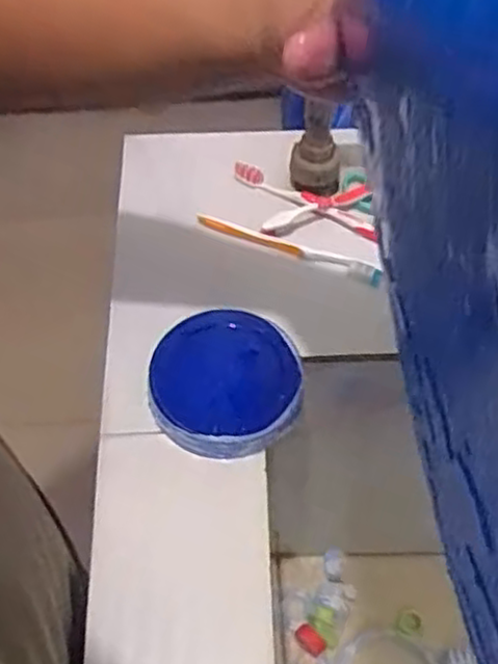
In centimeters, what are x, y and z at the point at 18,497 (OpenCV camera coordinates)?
(-13.9, 10.0, 43.8)

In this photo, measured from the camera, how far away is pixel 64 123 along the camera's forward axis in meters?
1.870

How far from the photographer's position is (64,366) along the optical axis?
1634mm

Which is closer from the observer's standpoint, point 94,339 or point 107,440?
point 107,440

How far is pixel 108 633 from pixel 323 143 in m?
0.437

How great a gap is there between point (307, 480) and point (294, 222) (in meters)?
0.392

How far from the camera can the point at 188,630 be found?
0.504 metres

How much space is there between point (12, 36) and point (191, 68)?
3.90 inches

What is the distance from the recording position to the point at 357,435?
2.324 feet

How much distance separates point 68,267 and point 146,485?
1261 mm

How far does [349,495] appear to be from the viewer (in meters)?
0.939

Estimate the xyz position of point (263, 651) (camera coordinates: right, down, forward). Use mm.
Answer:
(10, 222, 503)

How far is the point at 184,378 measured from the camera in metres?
0.572

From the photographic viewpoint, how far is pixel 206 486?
0.559m

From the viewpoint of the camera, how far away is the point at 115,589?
51.1cm

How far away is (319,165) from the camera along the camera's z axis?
67.5 cm

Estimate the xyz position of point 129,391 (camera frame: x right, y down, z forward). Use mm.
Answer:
(-96, 48, 593)

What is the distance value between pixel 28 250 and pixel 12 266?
5.3cm

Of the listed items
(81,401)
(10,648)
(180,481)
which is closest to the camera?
(10,648)

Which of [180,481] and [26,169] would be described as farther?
[26,169]

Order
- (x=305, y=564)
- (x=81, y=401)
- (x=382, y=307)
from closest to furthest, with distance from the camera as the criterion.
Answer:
(x=382, y=307), (x=305, y=564), (x=81, y=401)

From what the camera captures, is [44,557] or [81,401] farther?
[81,401]

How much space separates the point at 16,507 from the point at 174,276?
0.929 ft
